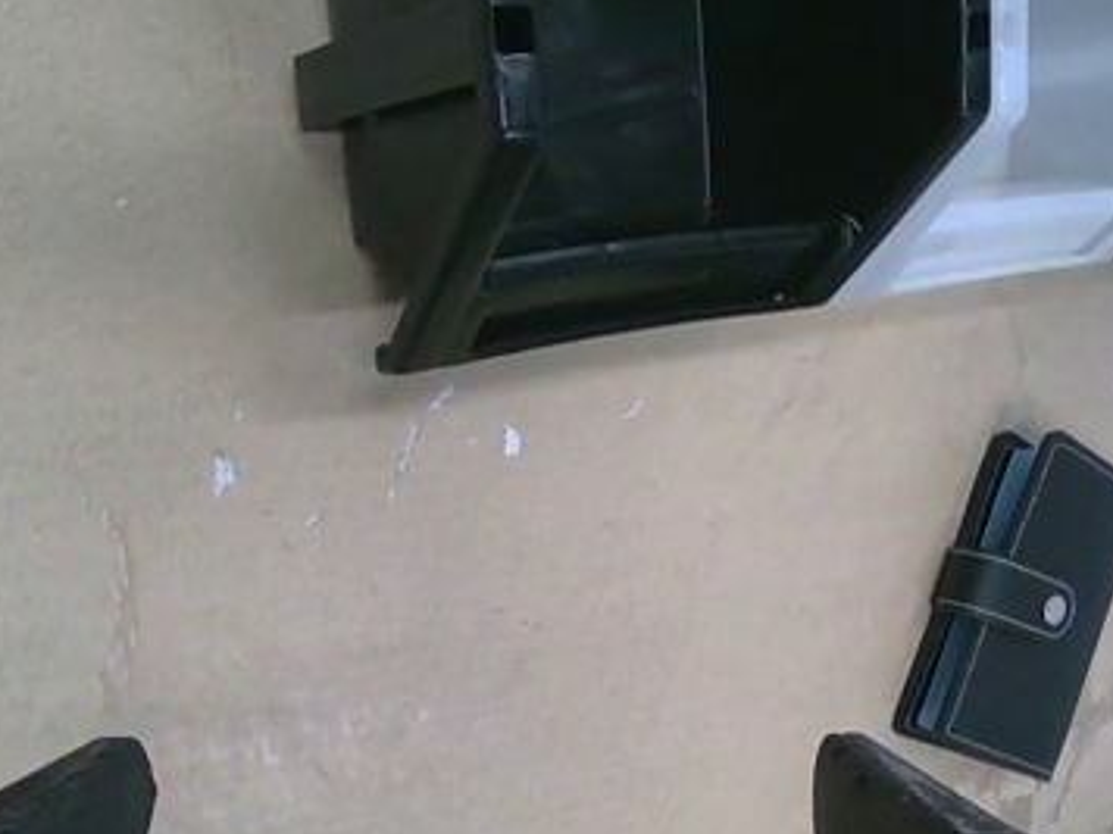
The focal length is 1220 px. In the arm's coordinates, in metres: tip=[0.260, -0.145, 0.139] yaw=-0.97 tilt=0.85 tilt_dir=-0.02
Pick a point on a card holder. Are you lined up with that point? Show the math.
Card holder: pixel (1039, 554)
Spot straight below the gripper: (160, 588)
Offset right in the picture: about 0.268 m
Offset up in the picture: about -0.015 m (measured in the arm's xy plane; from this camera angle, the point appears above the landing spot)
Picture right, in the arm's axes = (cos(yaw), sin(yaw)) = (cos(-0.97), sin(-0.97)) = (0.565, -0.825)
Picture up, in the arm's axes = (-sin(yaw), cos(yaw)) = (0.825, 0.565)
Move = offset right * picture right + offset up * picture up = 0.268 * (0.565, -0.825) + (-0.015) * (0.825, 0.565) = (0.139, -0.230) m
Target = tip + move = (0.260, -0.145) + (0.139, -0.230) = (0.399, -0.375) m
Distance to move = sqrt(0.139^2 + (-0.230)^2) = 0.269 m
Lined up (within 0.02 m)? 0.269 >= 0.02, so no
